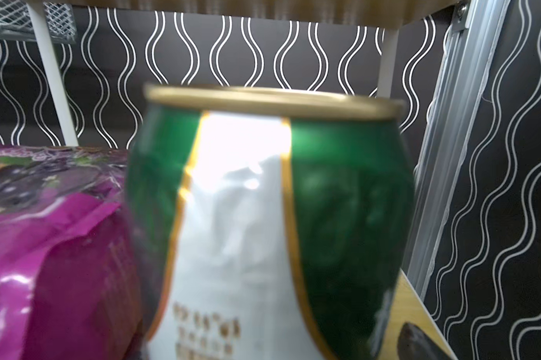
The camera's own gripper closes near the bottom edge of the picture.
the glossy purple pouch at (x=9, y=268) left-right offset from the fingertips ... Left by 7 centimeters.
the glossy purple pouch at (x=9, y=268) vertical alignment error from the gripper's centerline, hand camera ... Up by 4 centimeters.
